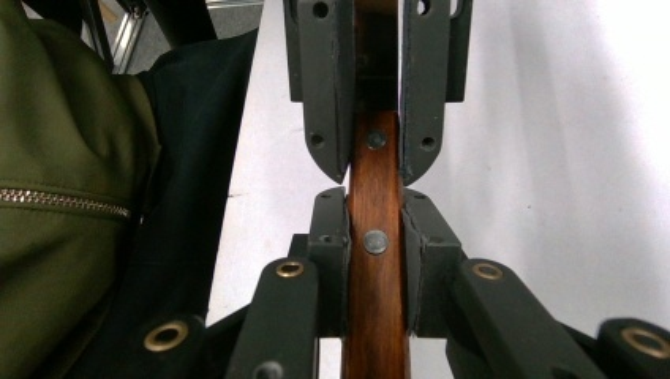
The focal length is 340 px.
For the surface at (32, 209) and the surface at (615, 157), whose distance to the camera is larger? the surface at (32, 209)
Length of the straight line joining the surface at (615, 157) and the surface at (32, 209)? 25.8 centimeters
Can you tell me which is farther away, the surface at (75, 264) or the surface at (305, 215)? the surface at (75, 264)
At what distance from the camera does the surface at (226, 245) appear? 14.9 centimeters
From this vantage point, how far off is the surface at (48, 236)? 16.8 centimeters
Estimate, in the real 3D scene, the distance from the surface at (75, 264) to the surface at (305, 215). 13.5 centimeters
